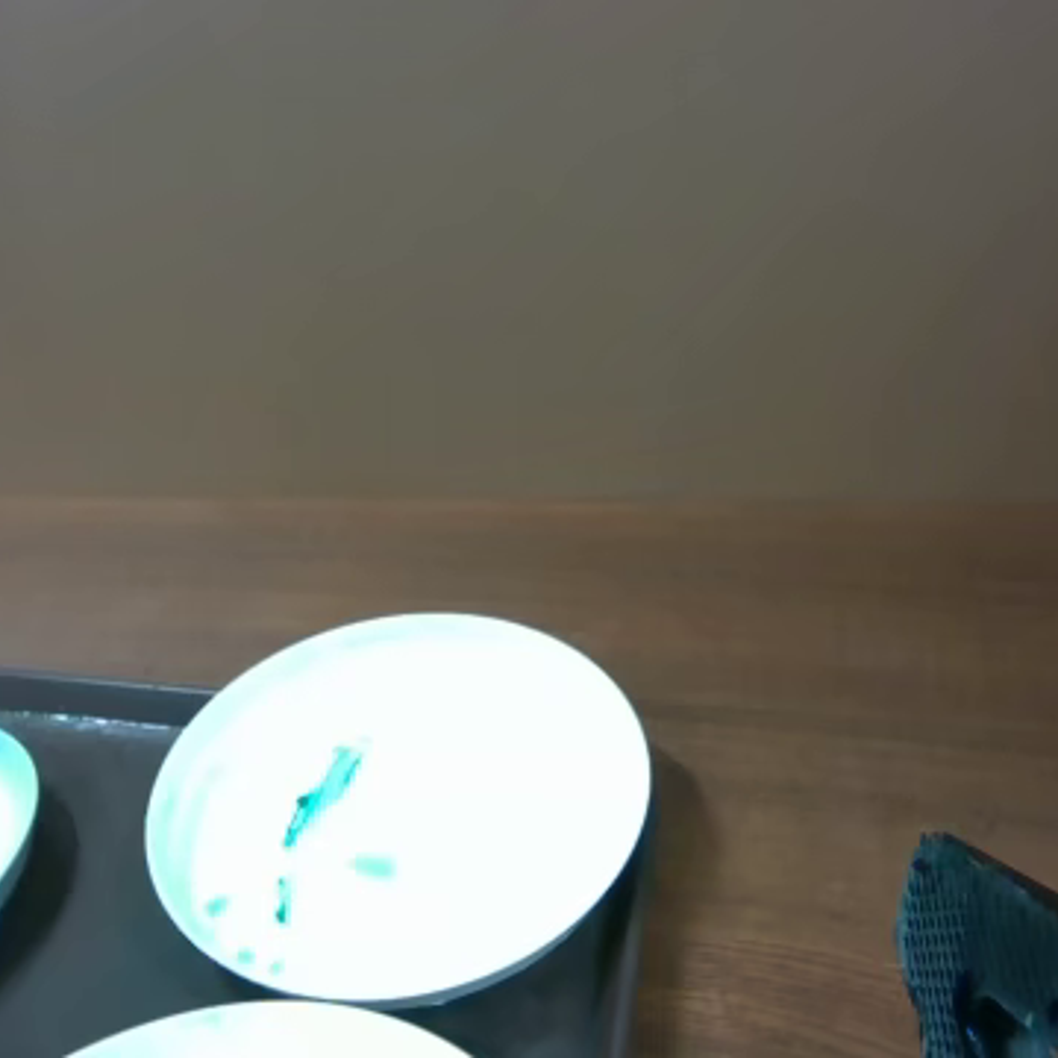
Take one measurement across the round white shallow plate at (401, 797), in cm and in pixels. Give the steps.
Actual span ≈ 17.9 cm
Edges: (148, 811), (645, 811)
Span in the image = 645 − 148 = 497 px
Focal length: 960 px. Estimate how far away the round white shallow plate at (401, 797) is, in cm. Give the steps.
Depth = focal length × actual span / span in the image = 960 × 17.9 / 497 = 34.6 cm
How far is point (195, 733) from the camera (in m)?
0.381
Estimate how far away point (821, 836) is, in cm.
34.3
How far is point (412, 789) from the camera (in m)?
0.368
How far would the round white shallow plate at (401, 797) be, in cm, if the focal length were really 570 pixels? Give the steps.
Depth = focal length × actual span / span in the image = 570 × 17.9 / 497 = 20.5 cm
